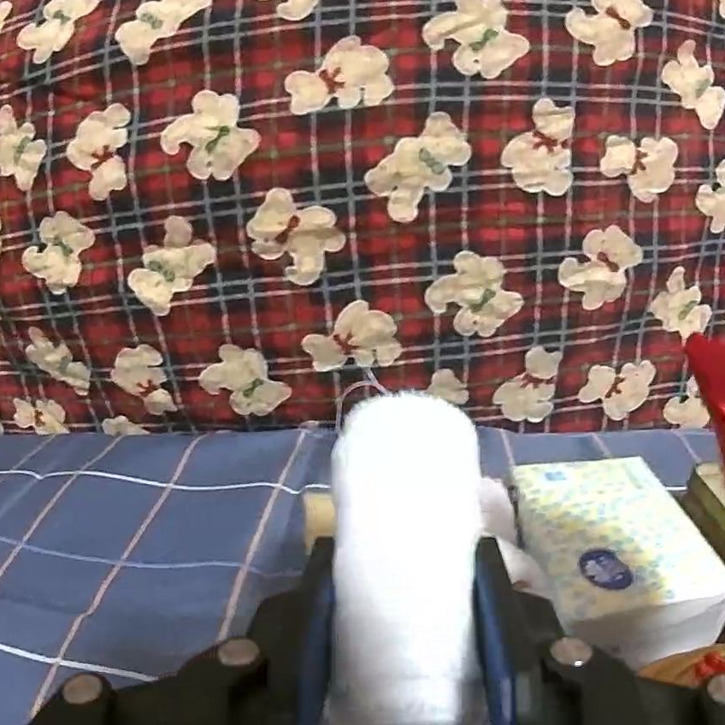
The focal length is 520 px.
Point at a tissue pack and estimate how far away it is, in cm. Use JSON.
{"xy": [617, 547], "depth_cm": 23.0}
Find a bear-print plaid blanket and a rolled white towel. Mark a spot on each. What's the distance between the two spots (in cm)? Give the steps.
Bear-print plaid blanket: pixel (378, 137), depth ~ 33.4 cm
Rolled white towel: pixel (403, 573), depth ~ 9.8 cm
Gap in the image plane ~ 23.3 cm
Depth gap = 33.4 - 9.8 = 23.6 cm
Total distance = sqrt(gap in the image plane**2 + depth gap**2) = sqrt(23.3**2 + 23.6**2) = 33.2 cm
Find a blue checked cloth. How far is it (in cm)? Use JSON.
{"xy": [36, 564], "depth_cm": 27.3}
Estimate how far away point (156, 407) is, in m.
0.439
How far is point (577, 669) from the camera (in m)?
0.073
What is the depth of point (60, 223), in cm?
34.1
